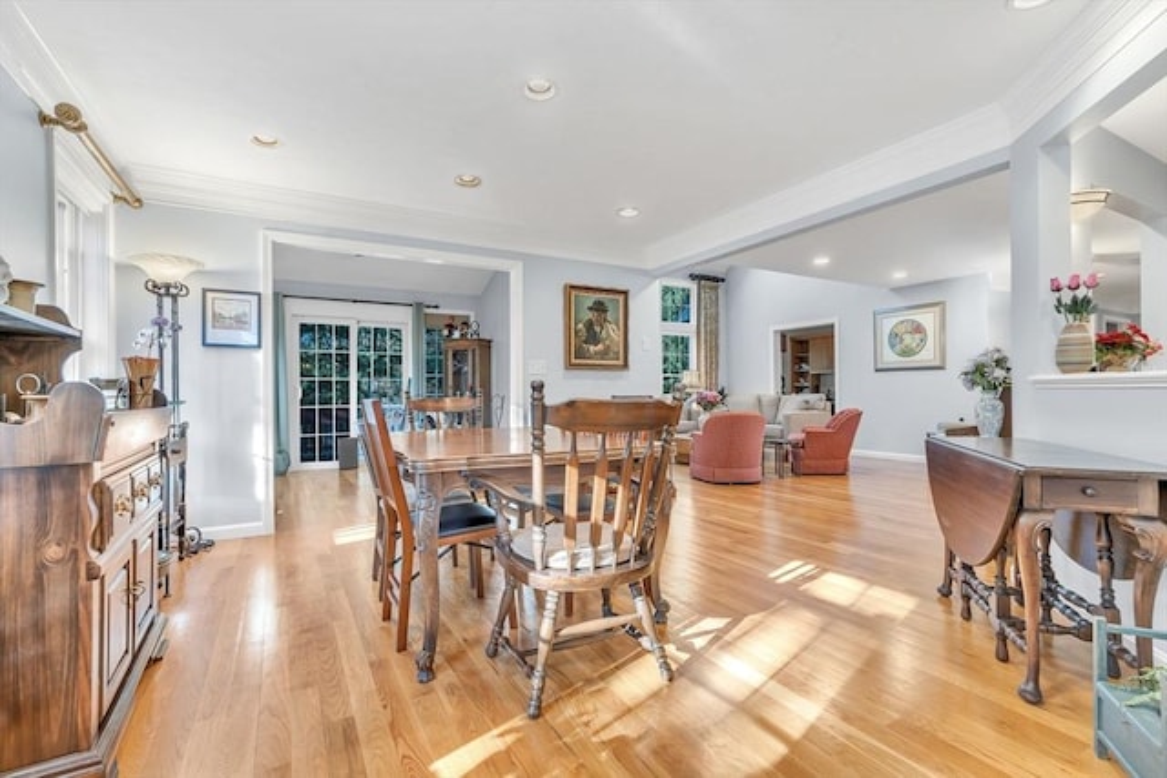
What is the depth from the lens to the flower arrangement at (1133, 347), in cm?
201.2
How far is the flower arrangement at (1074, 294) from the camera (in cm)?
216.2
